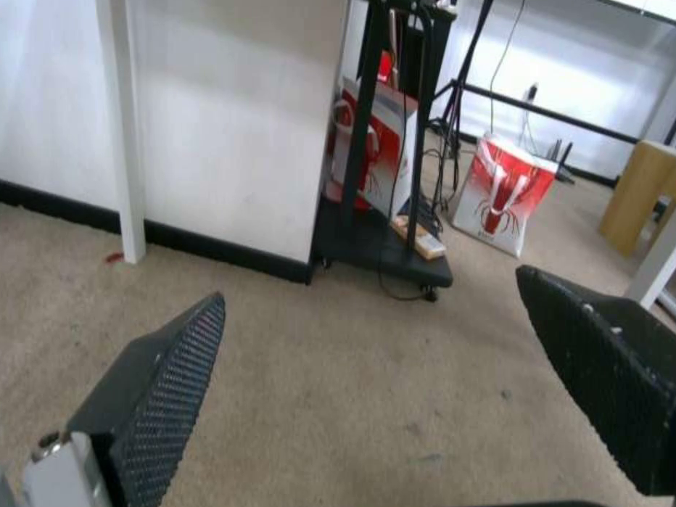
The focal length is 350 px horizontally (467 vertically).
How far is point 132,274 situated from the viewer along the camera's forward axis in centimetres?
83.2

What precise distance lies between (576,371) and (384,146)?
942 mm

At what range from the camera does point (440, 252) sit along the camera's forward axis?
1070 millimetres

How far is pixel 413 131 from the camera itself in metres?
0.968

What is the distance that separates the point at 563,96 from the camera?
2738mm

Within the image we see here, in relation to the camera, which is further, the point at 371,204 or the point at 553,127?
the point at 553,127

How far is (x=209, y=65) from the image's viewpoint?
76.7 cm

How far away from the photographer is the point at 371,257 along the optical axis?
38.90 inches

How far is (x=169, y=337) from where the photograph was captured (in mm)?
88

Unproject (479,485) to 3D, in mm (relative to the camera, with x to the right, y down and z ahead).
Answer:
(259, 320, 637)

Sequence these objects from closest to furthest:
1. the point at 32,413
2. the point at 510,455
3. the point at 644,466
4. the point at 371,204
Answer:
the point at 644,466 < the point at 32,413 < the point at 510,455 < the point at 371,204

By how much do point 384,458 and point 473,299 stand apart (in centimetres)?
60.9

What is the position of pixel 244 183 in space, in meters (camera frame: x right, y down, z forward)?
(-0.226, -0.126, 0.862)

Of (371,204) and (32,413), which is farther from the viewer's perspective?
(371,204)

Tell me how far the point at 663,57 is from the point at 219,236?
11.106 ft

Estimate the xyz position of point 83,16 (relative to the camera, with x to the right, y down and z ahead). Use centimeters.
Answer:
(-54.1, -37.8, 74.9)

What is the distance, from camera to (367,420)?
2.243 ft

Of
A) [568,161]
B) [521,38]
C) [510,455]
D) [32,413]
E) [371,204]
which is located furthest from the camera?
[568,161]

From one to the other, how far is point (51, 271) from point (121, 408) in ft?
3.038

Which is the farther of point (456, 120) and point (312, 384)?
point (456, 120)

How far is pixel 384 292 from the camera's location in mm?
1013

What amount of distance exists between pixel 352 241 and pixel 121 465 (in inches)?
37.78

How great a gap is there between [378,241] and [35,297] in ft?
2.702
